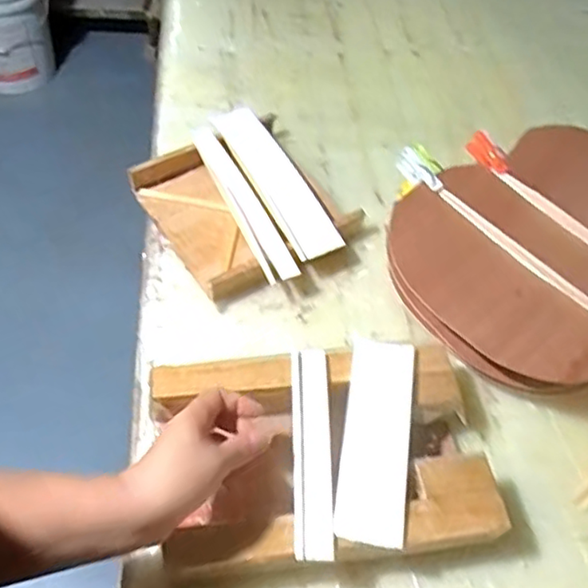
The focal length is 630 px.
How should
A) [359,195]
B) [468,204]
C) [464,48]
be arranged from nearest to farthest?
1. [468,204]
2. [359,195]
3. [464,48]

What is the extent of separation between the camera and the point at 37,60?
187.1cm

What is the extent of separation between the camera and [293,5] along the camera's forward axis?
38.92 inches

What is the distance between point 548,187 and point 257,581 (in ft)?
1.638

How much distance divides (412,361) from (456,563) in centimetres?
17.0

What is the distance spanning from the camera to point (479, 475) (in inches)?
20.71

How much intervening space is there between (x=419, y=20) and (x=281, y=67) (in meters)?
0.256

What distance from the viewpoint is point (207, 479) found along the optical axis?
42.5 cm

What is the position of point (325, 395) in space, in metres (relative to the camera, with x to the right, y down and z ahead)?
(0.027, 0.089, 0.558)

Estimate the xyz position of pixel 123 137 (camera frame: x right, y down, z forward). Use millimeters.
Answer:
(-538, -493, 1930)

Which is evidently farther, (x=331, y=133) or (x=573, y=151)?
(x=331, y=133)

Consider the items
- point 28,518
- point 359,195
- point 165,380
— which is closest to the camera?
point 28,518

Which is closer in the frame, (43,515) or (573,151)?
(43,515)

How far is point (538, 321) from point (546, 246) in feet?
0.298

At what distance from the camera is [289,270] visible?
653 mm

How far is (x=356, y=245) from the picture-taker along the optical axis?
728 millimetres

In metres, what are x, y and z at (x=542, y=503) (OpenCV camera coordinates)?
(0.222, 0.187, 0.583)

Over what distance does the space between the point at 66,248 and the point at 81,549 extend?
66.30 inches

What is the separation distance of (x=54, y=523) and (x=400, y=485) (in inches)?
10.44

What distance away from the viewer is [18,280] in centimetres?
189.9

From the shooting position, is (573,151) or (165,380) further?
(573,151)

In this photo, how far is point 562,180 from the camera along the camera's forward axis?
708mm

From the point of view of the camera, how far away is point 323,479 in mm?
511
